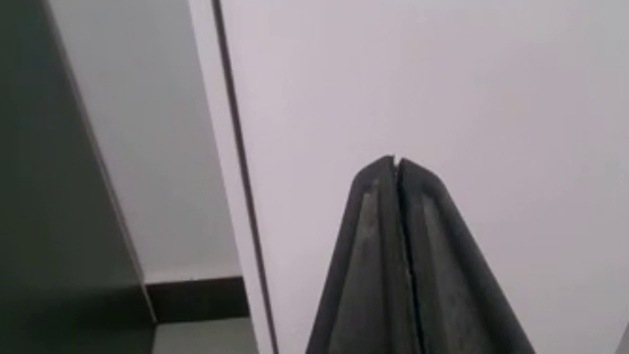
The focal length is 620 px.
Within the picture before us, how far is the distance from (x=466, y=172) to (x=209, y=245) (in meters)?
0.439

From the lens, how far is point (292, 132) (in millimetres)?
297

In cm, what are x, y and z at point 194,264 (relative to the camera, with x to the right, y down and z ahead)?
(-13.7, 10.2, 71.2)

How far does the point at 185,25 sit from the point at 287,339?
0.959 feet

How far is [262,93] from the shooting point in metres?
0.285

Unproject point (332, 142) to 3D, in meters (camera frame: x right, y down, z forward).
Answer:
(0.009, -0.017, 0.300)

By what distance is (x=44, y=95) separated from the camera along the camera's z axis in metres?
0.511

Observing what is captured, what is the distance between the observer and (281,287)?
0.364 m

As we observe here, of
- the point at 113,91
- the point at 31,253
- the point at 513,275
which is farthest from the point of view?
the point at 113,91

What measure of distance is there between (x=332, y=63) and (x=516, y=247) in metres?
0.160

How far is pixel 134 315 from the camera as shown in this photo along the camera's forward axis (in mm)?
679

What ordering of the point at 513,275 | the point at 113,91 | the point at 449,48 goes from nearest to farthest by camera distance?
the point at 449,48
the point at 513,275
the point at 113,91

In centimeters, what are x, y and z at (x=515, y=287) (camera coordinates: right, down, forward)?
(12.5, 6.8, 36.8)

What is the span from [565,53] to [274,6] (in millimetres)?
132

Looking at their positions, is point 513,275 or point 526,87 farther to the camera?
point 513,275

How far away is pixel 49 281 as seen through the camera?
19.31 inches

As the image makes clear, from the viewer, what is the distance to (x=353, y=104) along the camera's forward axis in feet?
0.942

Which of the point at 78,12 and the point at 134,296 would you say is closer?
the point at 78,12

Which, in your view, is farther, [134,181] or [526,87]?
[134,181]

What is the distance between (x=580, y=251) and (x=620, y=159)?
0.067m

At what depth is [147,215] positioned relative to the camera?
667 mm

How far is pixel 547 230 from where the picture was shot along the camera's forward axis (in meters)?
0.340

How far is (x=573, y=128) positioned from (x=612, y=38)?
1.89 inches
